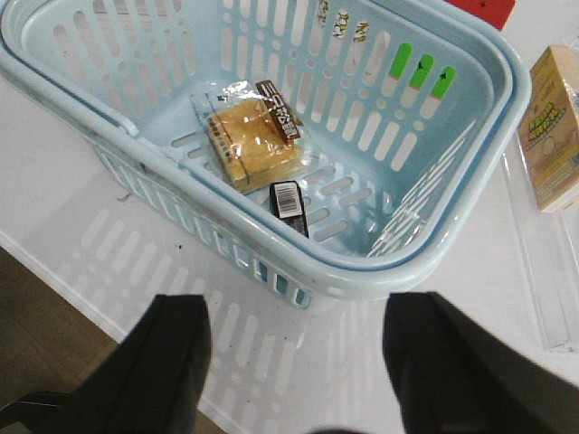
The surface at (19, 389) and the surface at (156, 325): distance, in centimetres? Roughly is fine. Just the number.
118

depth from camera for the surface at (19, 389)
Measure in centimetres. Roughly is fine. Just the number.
104

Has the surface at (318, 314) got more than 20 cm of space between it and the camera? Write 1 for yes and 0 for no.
1

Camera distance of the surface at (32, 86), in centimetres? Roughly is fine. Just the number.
25

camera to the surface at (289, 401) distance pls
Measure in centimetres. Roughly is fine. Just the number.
36

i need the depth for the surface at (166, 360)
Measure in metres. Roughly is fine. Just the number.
0.09

